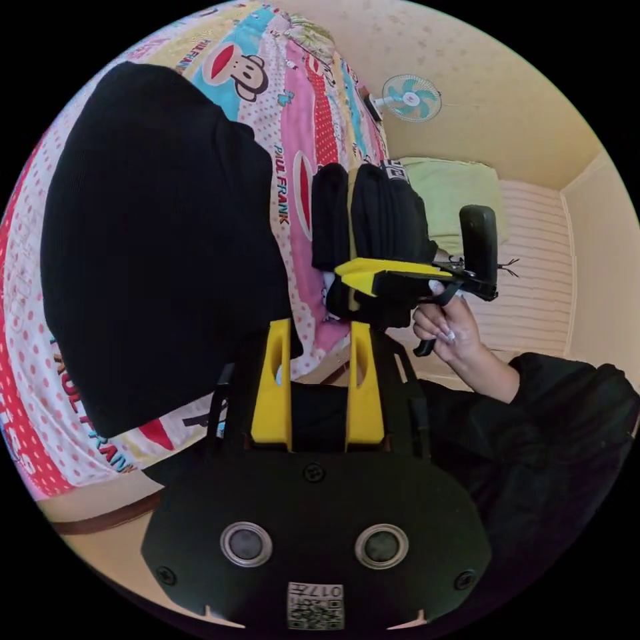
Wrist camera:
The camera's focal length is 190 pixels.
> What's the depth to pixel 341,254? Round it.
33 cm from the camera.
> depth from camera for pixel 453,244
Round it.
I'd estimate 152 cm.
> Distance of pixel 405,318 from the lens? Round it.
The depth is 43 cm.
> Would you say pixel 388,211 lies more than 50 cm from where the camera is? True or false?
False.
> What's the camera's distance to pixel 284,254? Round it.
29 cm, roughly.
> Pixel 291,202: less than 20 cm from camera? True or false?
False.
